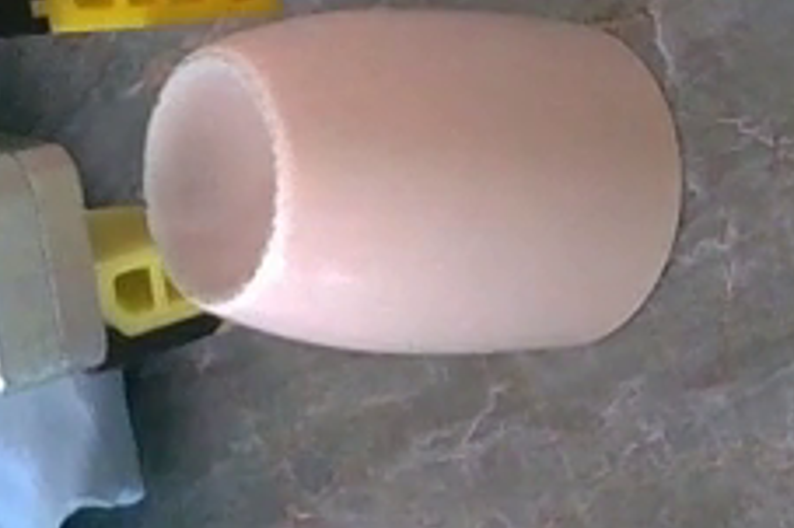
the mug at [372, 180] width: 0.073 meters.
the mug at [372, 180] estimated length: 0.120 meters.
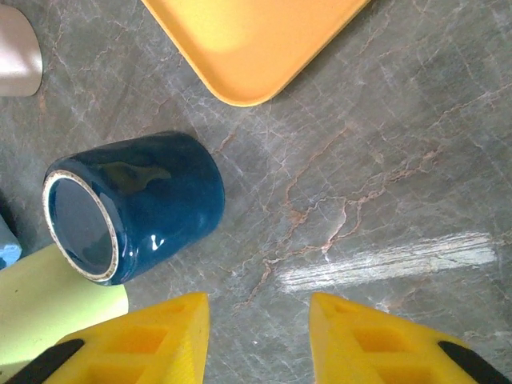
the glossy dark blue mug at [126, 203] width: 0.080 meters.
the glossy dark blue mug at [126, 203] estimated length: 0.115 meters.
